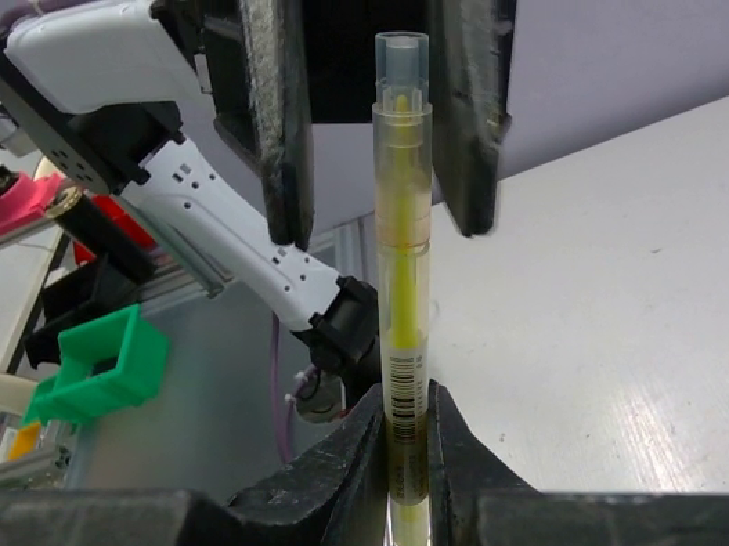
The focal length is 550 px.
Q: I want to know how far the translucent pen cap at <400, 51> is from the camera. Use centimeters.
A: About 7.9 cm
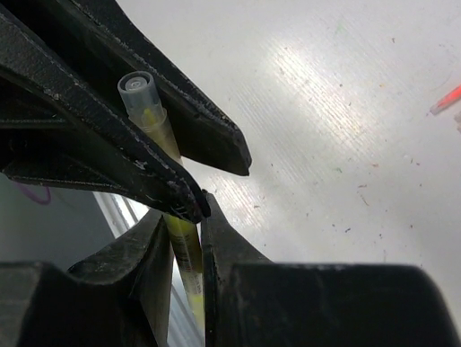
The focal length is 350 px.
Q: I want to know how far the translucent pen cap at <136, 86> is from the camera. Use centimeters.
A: About 8.5 cm
